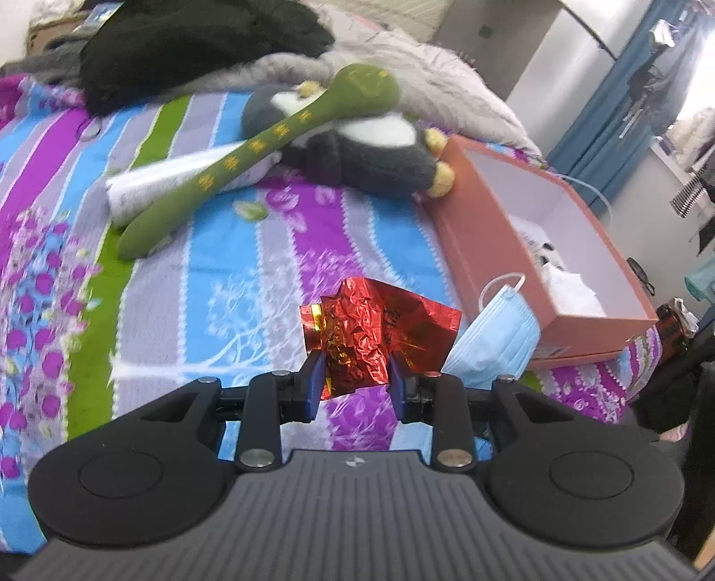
So how far away from us is the crumpled red foil wrapper seen at [380, 331] in this picture (centimetres)? Return JSON.
Answer:
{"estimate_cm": 15.3}
Q: distance between the black garment seen at [197, 49] and the long green plush toy seen at [268, 148] (centimetres)? Return JSON.
Answer:
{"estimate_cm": 30.4}
From this vantage point, how far off is the grey-and-white stuffed penguin seen at [362, 152] (centimetres)? Return JSON.
Answer:
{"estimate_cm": 41.8}
In terms of depth, which comes first from the camera: the white tube seen at [168, 185] or the open pink shoebox seen at [492, 250]? Return JSON.
Answer:
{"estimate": "white tube"}
From this vantage point, how far off is the striped bed seen at [188, 277] (centimetres)? Return JSON.
Answer:
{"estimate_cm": 30.2}
Compute the depth of pixel [609, 213] in camera coordinates. I need it in centimetres. Return JSON.
Answer:
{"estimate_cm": 191.8}
